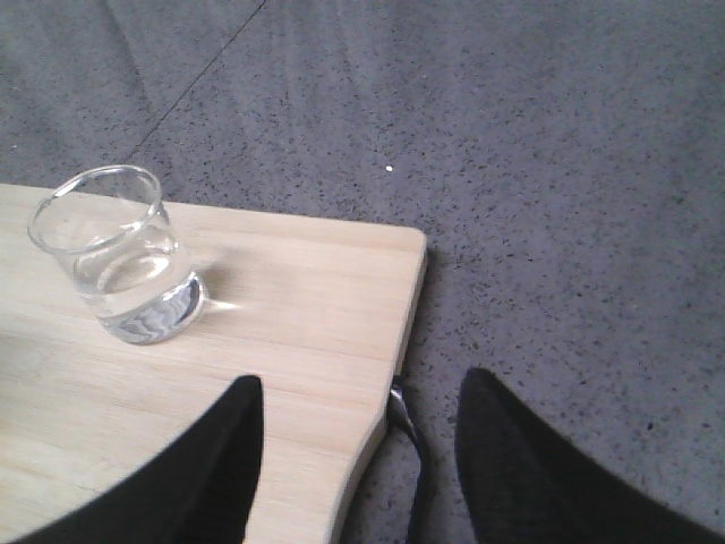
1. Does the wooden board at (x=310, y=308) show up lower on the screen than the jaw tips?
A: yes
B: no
B
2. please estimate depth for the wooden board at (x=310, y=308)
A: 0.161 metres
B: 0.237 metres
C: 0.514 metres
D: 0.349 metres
B
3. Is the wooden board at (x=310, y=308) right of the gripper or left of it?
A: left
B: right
A
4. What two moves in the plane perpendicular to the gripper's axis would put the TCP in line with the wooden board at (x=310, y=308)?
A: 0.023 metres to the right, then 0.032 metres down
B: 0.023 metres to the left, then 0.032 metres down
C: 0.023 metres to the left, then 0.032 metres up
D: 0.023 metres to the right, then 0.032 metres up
B
